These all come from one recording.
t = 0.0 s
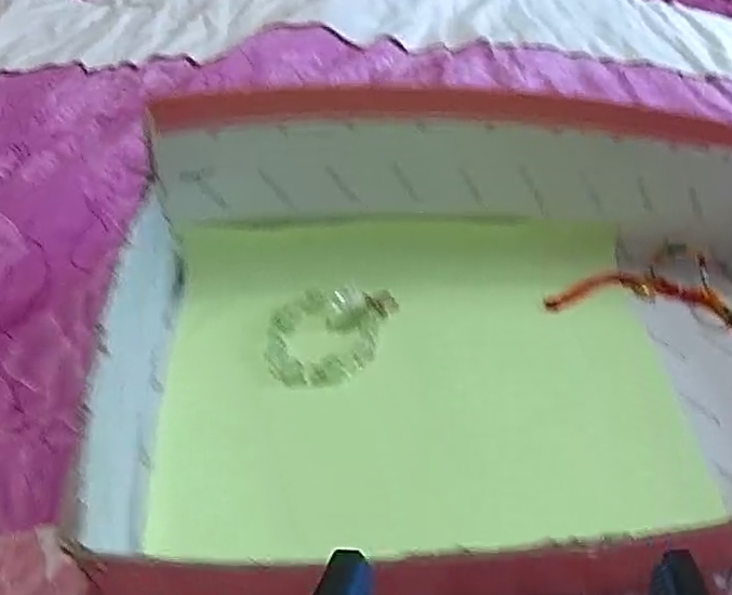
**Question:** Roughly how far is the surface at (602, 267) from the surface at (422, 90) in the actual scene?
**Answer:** 12.1 centimetres

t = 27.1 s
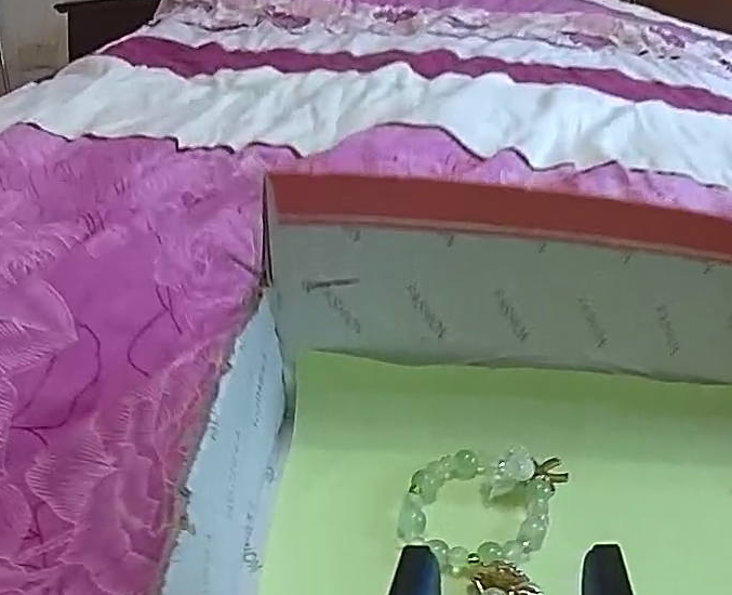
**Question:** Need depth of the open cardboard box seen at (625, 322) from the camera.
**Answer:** 19.8 centimetres

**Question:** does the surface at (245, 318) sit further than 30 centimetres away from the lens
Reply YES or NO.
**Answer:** NO

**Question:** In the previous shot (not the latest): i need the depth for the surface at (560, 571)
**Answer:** 15.0 centimetres

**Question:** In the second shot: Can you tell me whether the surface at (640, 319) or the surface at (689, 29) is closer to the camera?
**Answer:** the surface at (640, 319)

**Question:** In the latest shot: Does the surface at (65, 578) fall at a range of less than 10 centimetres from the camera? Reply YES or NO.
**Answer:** NO

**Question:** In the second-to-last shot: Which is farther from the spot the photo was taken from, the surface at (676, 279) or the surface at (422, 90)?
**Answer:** the surface at (676, 279)

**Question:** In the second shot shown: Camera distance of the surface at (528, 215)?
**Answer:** 18.0 centimetres

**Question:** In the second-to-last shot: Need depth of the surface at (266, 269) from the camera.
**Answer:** 27.5 centimetres

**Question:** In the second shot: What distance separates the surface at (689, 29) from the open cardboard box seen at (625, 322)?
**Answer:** 145.6 centimetres

